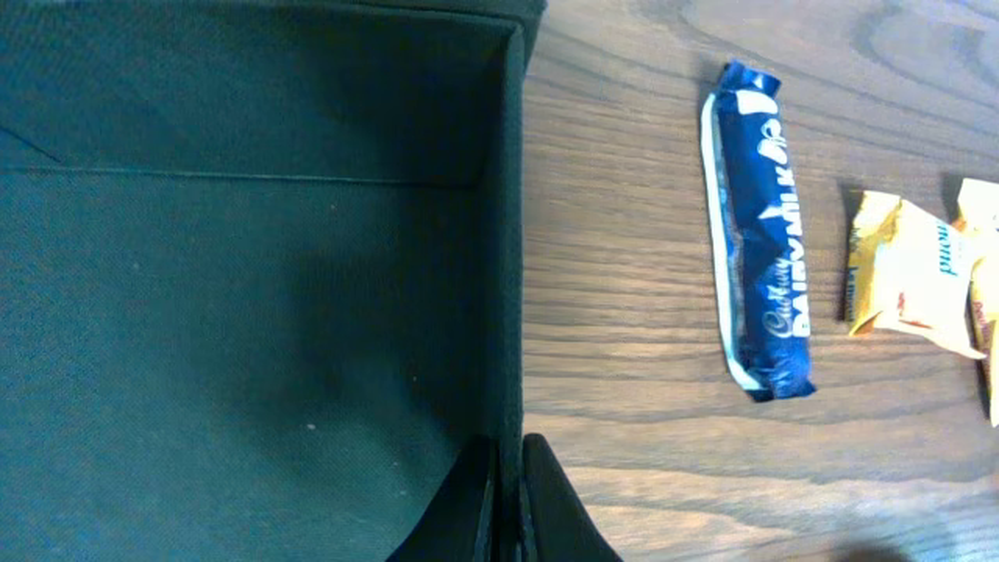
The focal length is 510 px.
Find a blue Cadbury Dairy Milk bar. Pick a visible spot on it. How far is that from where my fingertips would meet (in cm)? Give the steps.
Where the fingertips would meet: at (499, 461), depth ~ 9.5 cm
Blue Cadbury Dairy Milk bar: at (756, 234), depth ~ 22.1 cm
Ahead = object depth - fingertip depth = 22.1 - 9.5 = 12.6 cm
Right of the fingertips ~ 11.1 cm
Down from the fingertips ~ -5.4 cm
Total distance = sqrt(ahead**2 + right**2 + down**2) = sqrt(12.6**2 + 11.1**2 + (-5.4)**2) = 17.6 cm
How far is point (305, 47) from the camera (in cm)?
9.4
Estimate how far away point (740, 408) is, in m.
0.223
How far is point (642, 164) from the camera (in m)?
0.227
